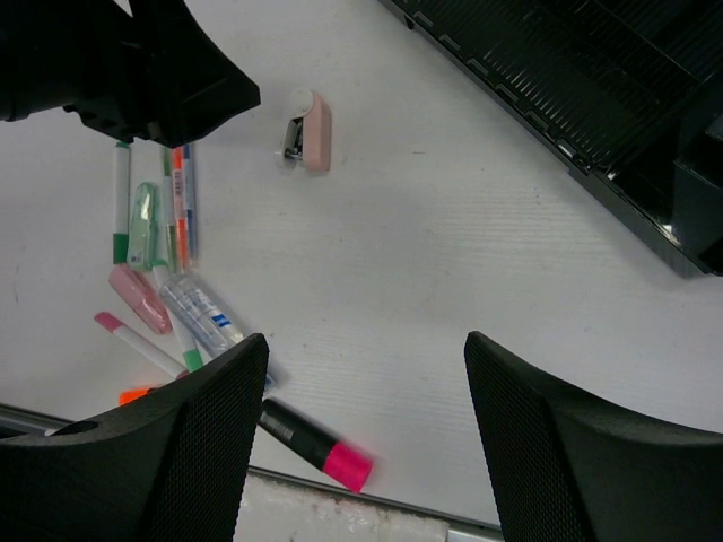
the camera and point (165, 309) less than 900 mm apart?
Yep
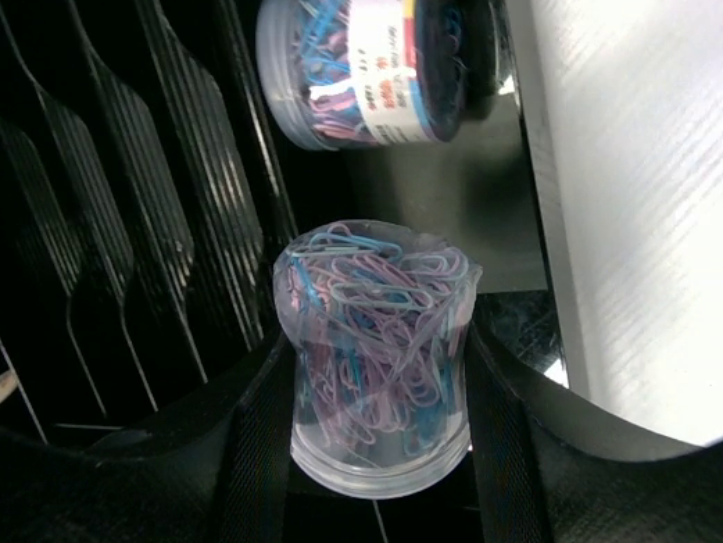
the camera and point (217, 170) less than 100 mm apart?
Nope
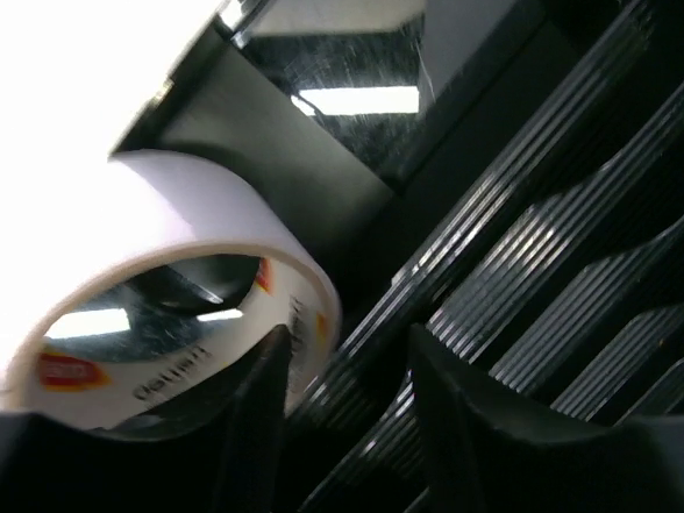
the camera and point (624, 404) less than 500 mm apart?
Yep
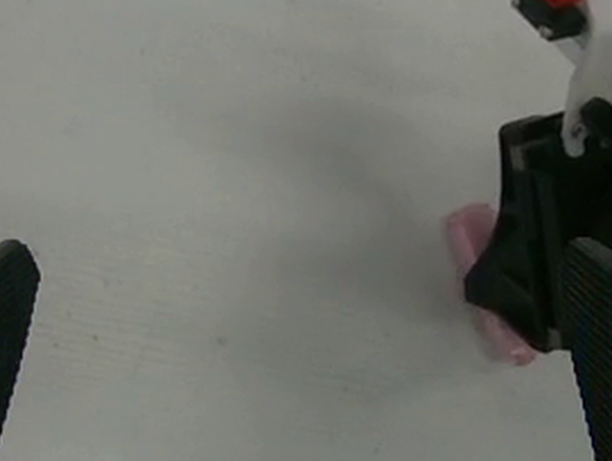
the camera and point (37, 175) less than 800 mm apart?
Yep
